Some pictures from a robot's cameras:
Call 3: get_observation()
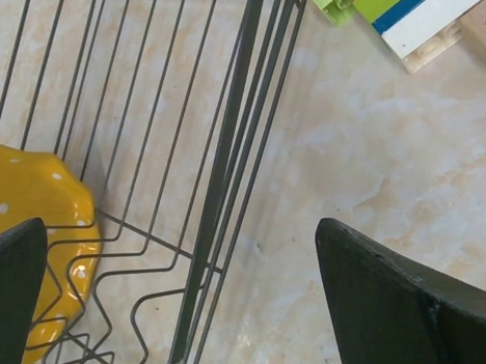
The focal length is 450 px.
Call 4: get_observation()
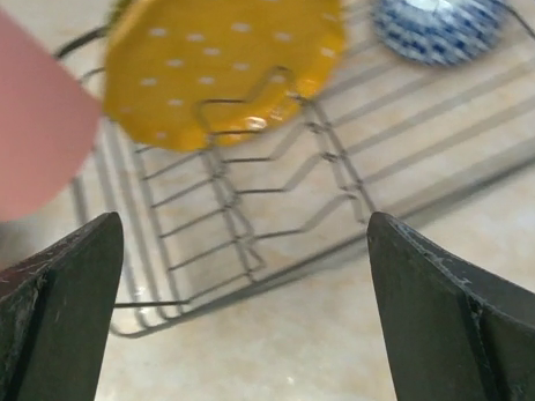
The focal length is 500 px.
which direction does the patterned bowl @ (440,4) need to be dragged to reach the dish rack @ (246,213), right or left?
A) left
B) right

A

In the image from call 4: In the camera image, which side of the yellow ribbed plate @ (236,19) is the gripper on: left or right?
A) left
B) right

B

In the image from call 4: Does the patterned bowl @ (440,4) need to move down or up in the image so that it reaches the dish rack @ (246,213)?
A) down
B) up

A

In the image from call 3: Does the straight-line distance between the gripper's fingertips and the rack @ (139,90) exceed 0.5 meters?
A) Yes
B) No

B

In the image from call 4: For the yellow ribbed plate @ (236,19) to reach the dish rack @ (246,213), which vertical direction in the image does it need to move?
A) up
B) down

B

